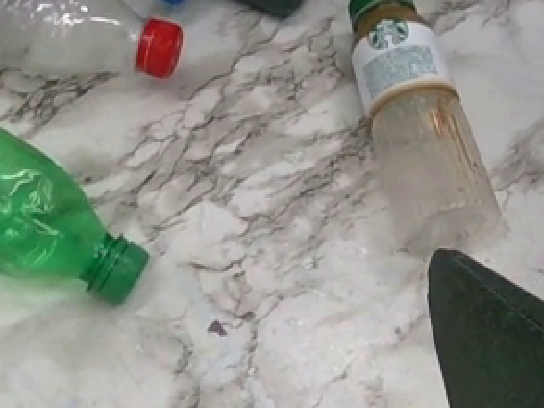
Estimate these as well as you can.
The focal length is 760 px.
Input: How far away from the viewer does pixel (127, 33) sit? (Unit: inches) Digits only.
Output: 16.0
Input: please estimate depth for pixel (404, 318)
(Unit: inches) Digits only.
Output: 15.6
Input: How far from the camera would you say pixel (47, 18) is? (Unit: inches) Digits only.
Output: 15.8
